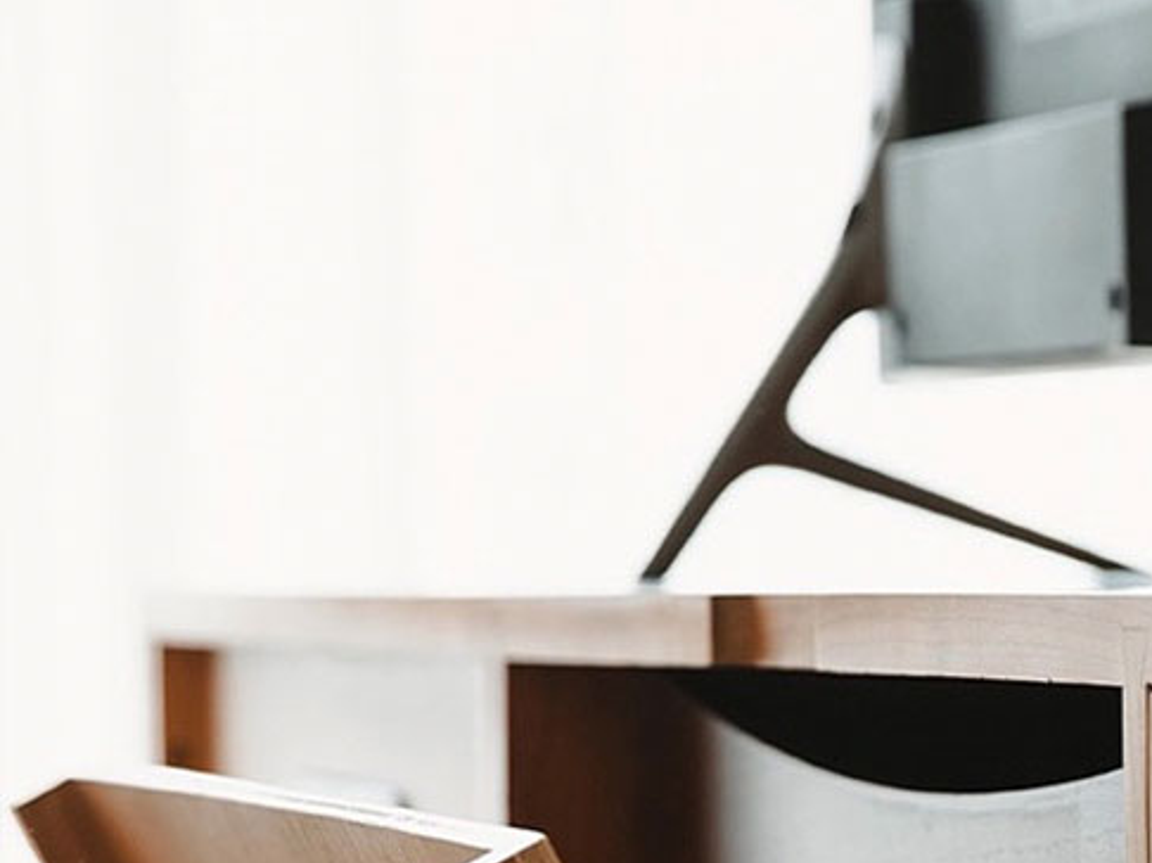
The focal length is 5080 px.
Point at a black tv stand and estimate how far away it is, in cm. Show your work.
Position in the image: (797, 454)
Edge pixels: (788, 335), (1105, 586)
Size in pixels = √((1105 - 788)² + (586 - 335)²) = 404 px
True size ≈ 20.0 cm
Distance = focal length × true size / size in pixels = 5080 × 20.0 / 404 = 251.5 cm
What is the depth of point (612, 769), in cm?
253.6
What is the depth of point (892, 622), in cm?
205.5
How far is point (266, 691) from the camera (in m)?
2.897
